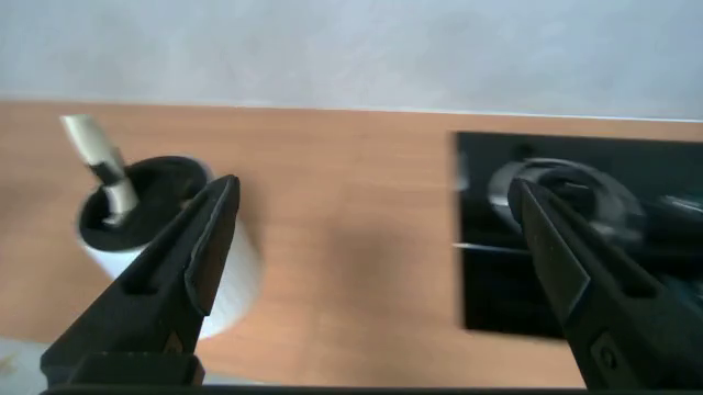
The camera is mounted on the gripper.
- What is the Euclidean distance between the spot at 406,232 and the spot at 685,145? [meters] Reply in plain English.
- The actual distance between the spot at 406,232 and the spot at 685,145 is close to 0.62 meters.
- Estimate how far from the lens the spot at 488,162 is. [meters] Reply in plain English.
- The depth at the spot at 488,162 is 0.73 meters.
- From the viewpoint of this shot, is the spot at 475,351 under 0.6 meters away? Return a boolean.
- true
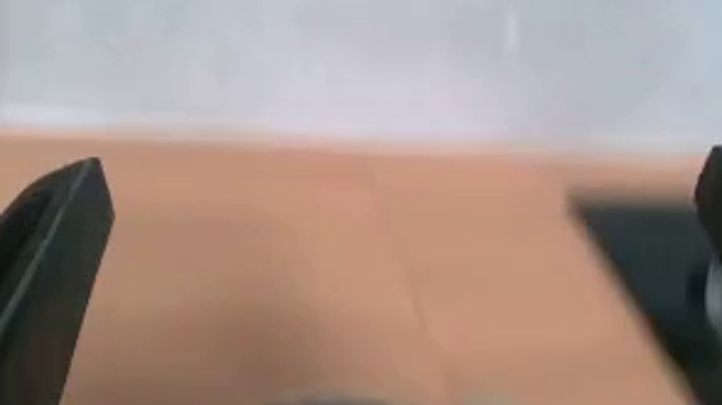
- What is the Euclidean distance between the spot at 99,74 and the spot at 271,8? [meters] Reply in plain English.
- The actual distance between the spot at 99,74 and the spot at 271,8 is close to 0.16 meters.
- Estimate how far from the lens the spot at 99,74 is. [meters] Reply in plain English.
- The depth at the spot at 99,74 is 0.70 meters.
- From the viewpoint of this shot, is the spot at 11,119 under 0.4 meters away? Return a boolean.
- false
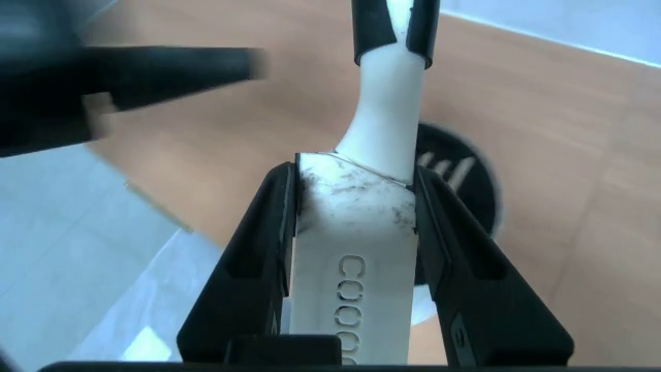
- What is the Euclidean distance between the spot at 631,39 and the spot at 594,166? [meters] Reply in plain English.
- The actual distance between the spot at 631,39 and the spot at 594,166 is close to 0.24 meters.
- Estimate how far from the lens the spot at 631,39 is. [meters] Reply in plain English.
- The depth at the spot at 631,39 is 0.54 meters.
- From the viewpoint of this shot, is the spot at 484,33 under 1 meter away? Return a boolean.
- true
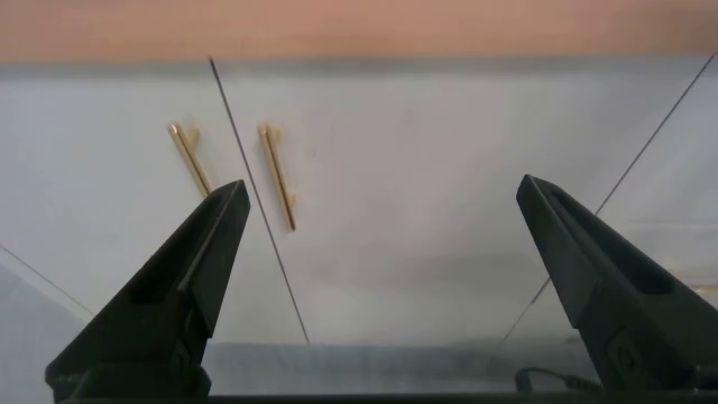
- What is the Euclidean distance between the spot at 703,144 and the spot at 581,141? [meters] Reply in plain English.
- The actual distance between the spot at 703,144 and the spot at 581,141 is close to 0.13 meters.
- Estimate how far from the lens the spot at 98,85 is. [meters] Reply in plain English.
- The depth at the spot at 98,85 is 0.30 meters.
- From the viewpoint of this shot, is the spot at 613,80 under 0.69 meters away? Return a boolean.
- true
